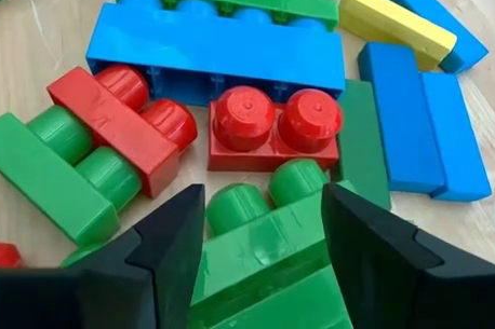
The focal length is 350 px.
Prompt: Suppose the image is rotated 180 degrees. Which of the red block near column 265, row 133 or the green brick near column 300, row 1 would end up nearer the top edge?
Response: the red block

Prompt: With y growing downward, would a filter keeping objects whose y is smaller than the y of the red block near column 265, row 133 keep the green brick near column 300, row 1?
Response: yes

